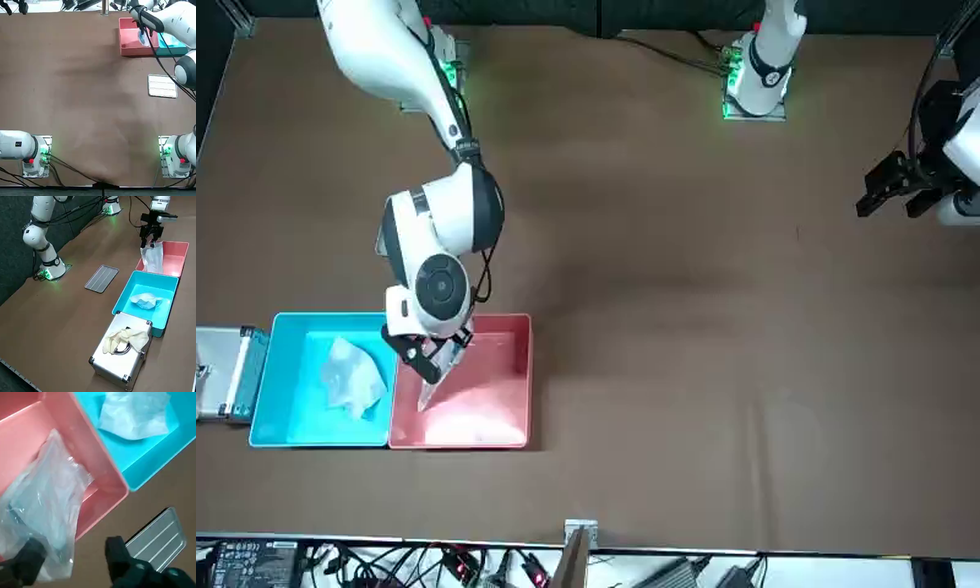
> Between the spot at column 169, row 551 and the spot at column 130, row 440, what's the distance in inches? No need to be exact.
13
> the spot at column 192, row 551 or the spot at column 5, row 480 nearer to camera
spot at column 5, row 480
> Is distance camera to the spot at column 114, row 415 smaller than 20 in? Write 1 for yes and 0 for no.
1
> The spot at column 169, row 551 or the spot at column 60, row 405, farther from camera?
spot at column 169, row 551
